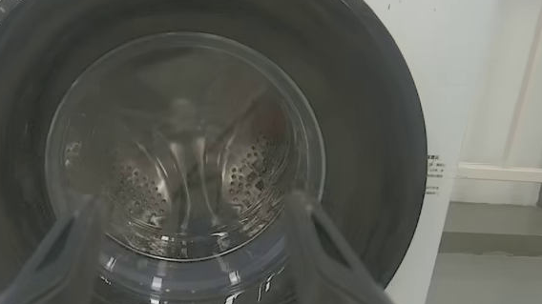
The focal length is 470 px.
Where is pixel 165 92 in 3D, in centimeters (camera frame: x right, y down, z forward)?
(-11.2, -6.3, 49.1)

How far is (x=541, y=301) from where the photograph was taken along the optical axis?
130.4 centimetres

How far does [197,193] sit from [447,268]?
1.10 meters

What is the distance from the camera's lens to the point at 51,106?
1.459 feet

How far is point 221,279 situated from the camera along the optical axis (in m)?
0.55

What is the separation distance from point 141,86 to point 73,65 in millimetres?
76

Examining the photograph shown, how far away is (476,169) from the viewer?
5.346 ft

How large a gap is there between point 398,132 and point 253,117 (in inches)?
5.76

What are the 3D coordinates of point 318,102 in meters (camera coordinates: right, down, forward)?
(0.046, -0.049, 0.482)

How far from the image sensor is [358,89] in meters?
0.47

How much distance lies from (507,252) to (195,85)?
4.608 ft

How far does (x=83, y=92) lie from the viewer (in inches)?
18.20

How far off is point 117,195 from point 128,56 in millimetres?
166

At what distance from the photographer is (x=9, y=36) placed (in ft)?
1.28

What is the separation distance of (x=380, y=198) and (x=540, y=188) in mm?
1623

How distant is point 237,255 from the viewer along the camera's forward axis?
55.9 cm

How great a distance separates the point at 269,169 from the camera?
53.6 centimetres

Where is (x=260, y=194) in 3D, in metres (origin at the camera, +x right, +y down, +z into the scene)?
(-0.013, 0.051, 0.546)
